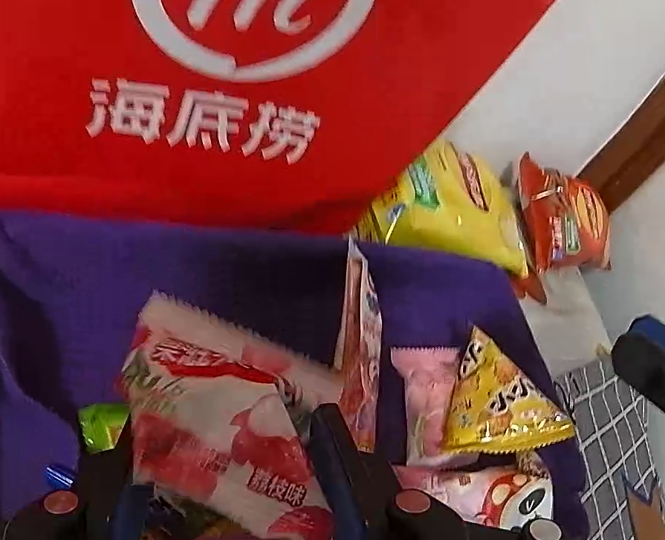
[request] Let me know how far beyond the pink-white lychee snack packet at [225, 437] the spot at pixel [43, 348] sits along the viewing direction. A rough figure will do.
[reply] Around 8 centimeters
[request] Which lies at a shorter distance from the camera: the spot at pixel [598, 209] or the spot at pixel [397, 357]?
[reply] The spot at pixel [397, 357]
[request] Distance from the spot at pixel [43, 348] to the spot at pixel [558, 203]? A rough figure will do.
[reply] Around 48 centimeters
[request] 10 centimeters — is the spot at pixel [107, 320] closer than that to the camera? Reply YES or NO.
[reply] NO
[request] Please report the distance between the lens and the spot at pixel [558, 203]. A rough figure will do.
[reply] Around 45 centimeters
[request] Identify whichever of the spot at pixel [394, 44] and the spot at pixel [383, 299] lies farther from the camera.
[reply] The spot at pixel [383, 299]
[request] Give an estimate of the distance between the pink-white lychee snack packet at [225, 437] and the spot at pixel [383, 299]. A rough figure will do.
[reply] Around 20 centimeters
